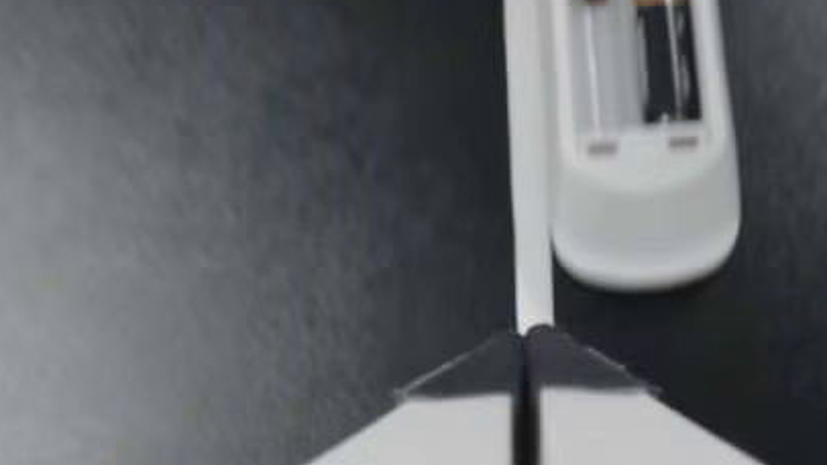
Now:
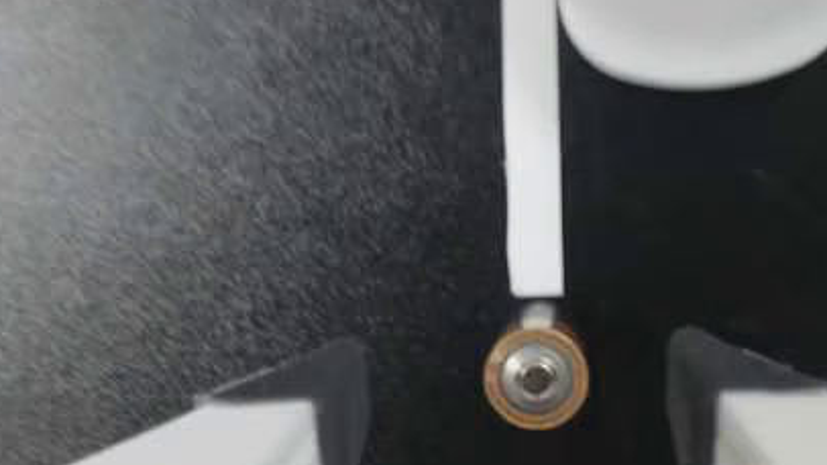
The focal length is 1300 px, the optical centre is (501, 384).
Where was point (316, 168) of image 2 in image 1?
[393, 345]
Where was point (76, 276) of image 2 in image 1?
[228, 417]
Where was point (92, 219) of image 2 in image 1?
[242, 379]
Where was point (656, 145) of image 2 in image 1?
[617, 327]
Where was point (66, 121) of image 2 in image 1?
[229, 317]
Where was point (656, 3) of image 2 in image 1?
[611, 229]
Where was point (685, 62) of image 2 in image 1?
[632, 268]
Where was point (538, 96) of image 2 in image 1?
[539, 298]
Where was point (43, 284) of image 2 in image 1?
[205, 422]
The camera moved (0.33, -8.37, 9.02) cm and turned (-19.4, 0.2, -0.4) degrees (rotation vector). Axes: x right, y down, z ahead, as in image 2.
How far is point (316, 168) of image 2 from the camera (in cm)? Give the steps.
Match in image 1: (393, 345)
Lens distortion: small
Without the rotation = (393, 345) rotated by (19.4, -0.2, 0.4) degrees = (382, -119)
Parallax in y = -119 − 168 = -287 px
Pixels from centre = -119 − 384 = -503 px
Depth = (focal length × move down − pixels from centre × move ahead) / parallax = (1300 × (-8.37) − (-503) × 9.02) / (-287) = (-10881 − (-4537.06)) / (-287) = -6343.94 / (-287) = 22.1 cm
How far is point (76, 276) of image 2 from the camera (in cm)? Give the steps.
Match in image 1: (228, 417)
Lens distortion: small
Without the rotation = (228, 417) rotated by (19.4, -0.2, 0.4) degrees = (211, -39)
Parallax in y = -39 − 276 = -315 px
Pixels from centre = -39 − 384 = -423 px
Depth = (focal length × move down − pixels from centre × move ahead) / parallax = (1300 × (-8.37) − (-423) × 9.02) / (-315) = (-10881 − (-3815.46)) / (-315) = -7065.54 / (-315) = 22.4 cm
